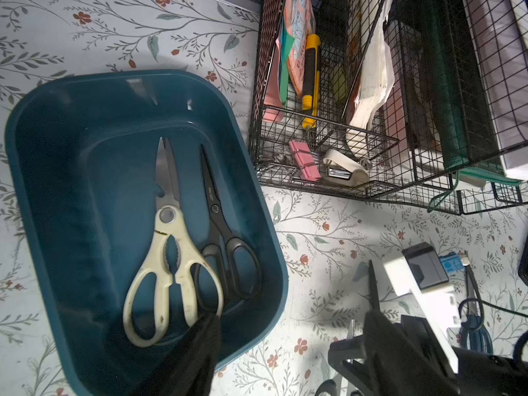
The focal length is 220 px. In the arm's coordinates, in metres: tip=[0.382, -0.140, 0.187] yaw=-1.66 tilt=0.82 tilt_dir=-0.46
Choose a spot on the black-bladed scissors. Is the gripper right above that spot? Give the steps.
Black-bladed scissors: pixel (213, 202)
Spot straight below the gripper: (236, 288)
Error right in the image ~ -0.031 m
Error up in the image ~ 0.086 m
Image right, in the arm's axes = (cos(yaw), sin(yaw)) = (cos(-1.66), sin(-1.66)) = (-0.089, -0.996)
Image up, in the arm's axes = (-sin(yaw), cos(yaw)) = (0.996, -0.089)
Move = error right * image right + error up * image up = -0.031 * (-0.089, -0.996) + 0.086 * (0.996, -0.089) = (0.088, 0.023) m
Goal = tip + move = (0.382, -0.140) + (0.088, 0.023) = (0.470, -0.117) m
Length of the move = sqrt(0.088**2 + 0.023**2) = 0.091 m
Lined up (within 0.02 m)? 0.091 >= 0.02, so no
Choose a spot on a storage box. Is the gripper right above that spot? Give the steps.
Storage box: pixel (58, 102)
Spot straight below the gripper: (236, 288)
Error right in the image ~ -0.162 m
Error up in the image ~ 0.147 m
Image right, in the arm's axes = (cos(yaw), sin(yaw)) = (cos(-1.66), sin(-1.66)) = (-0.089, -0.996)
Image up, in the arm's axes = (-sin(yaw), cos(yaw)) = (0.996, -0.089)
Move = error right * image right + error up * image up = -0.162 * (-0.089, -0.996) + 0.147 * (0.996, -0.089) = (0.161, 0.148) m
Goal = tip + move = (0.382, -0.140) + (0.161, 0.148) = (0.543, 0.008) m
Length of the move = sqrt(0.161**2 + 0.148**2) = 0.219 m
Lined up (within 0.02 m)? 0.219 >= 0.02, so no
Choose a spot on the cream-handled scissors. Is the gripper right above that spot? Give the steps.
Cream-handled scissors: pixel (164, 261)
Spot straight below the gripper: (236, 288)
Error right in the image ~ -0.072 m
Error up in the image ~ 0.026 m
Image right, in the arm's axes = (cos(yaw), sin(yaw)) = (cos(-1.66), sin(-1.66)) = (-0.089, -0.996)
Image up, in the arm's axes = (-sin(yaw), cos(yaw)) = (0.996, -0.089)
Move = error right * image right + error up * image up = -0.072 * (-0.089, -0.996) + 0.026 * (0.996, -0.089) = (0.032, 0.069) m
Goal = tip + move = (0.382, -0.140) + (0.032, 0.069) = (0.414, -0.071) m
Length of the move = sqrt(0.032**2 + 0.069**2) = 0.076 m
Lined up (within 0.02 m)? 0.076 >= 0.02, so no
